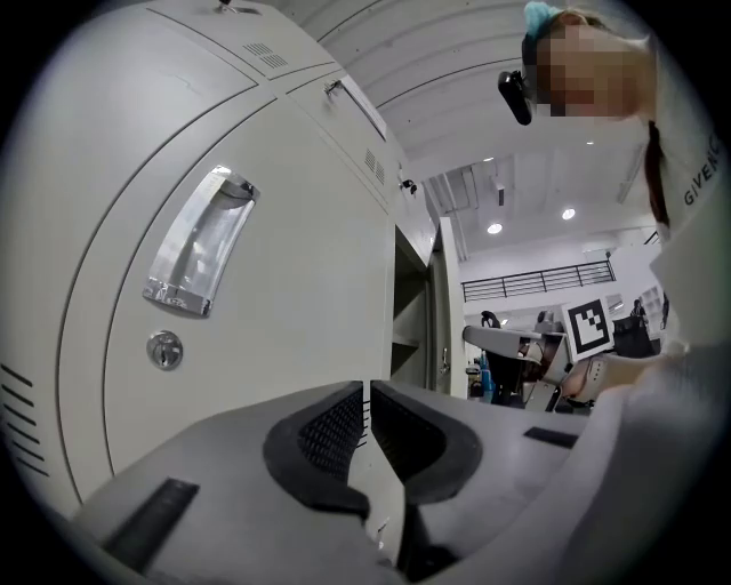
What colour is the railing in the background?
Black
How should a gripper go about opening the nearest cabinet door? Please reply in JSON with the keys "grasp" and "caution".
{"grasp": "Hook a fingertip into the recessed metal handle and pull gently outward", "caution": "Check that the door is unlocked first, and keep clear of the person nearby"}
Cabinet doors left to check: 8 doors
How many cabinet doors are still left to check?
8 doors
How far into the scene is the surface at x=524, y=280, counting from the camera?
about 4.80 m
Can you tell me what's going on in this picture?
A wide-angle view from a gripper shows pale metal cabinets on the left, a person in a white top on the right, and a bright indoor space with a railing behind them.
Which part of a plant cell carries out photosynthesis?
The chloroplast
I'd like the distance from the camera to the closed door located at x=263, y=297.
about 0.12 m
